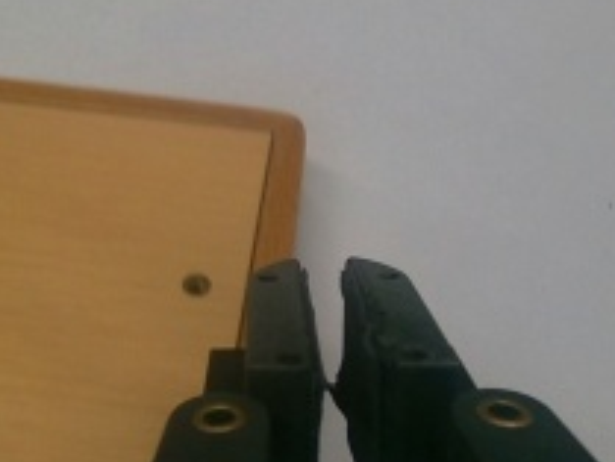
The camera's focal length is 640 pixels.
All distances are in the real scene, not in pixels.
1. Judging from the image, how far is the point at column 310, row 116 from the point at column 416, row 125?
about 3.5 centimeters
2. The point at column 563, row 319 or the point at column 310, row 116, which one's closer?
the point at column 563, row 319
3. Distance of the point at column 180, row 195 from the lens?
about 15.9 centimeters
